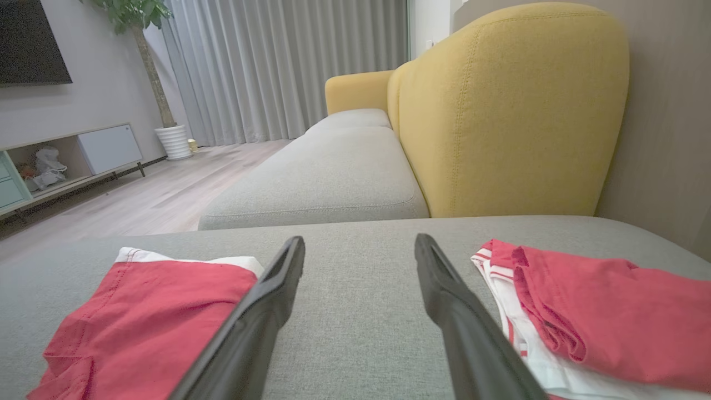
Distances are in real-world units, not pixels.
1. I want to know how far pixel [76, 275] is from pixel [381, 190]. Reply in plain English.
distance from pixel [76, 275] to pixel [381, 190] is roughly 542 mm
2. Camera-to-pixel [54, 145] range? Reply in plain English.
In this image, the depth of pixel [54, 145] is roughly 1964 mm.
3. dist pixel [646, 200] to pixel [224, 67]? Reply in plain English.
distance from pixel [646, 200] to pixel [224, 67] is roughly 4134 mm
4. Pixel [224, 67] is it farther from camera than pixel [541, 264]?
yes
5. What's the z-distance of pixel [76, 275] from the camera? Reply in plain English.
Measured from the camera, pixel [76, 275] is 361 mm away.
